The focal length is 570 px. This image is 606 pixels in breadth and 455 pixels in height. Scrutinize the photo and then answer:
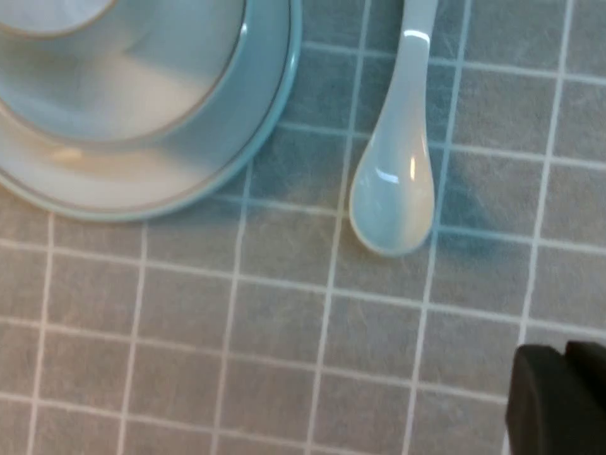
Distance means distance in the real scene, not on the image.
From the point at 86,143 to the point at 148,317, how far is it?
0.10m

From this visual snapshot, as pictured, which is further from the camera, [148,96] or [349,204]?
[349,204]

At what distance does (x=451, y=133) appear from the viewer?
28.1cm

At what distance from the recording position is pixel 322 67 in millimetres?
290

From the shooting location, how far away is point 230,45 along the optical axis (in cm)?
25.9

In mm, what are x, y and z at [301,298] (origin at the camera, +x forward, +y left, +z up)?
(291, 1, -36)

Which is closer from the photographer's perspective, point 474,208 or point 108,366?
point 474,208

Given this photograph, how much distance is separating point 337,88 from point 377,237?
83 millimetres

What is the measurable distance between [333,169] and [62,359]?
0.17 meters

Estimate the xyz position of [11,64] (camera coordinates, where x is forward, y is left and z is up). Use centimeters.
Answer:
(26.3, 12.6, 7.1)

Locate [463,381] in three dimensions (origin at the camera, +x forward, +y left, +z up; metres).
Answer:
(0.279, -0.080, -0.077)

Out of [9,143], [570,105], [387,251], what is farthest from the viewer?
[9,143]

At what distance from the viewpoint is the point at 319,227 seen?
289mm

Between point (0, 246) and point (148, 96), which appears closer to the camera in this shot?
point (148, 96)

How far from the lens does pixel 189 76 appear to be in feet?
0.86

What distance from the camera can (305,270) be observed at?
0.952ft

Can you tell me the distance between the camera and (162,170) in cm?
28.9

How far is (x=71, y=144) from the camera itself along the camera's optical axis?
0.26 m

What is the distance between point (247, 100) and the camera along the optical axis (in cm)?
27.7

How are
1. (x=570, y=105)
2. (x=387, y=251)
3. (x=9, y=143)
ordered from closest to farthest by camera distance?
1. (x=387, y=251)
2. (x=570, y=105)
3. (x=9, y=143)

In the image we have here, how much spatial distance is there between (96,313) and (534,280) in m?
0.22

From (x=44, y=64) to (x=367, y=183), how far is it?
15.2 cm
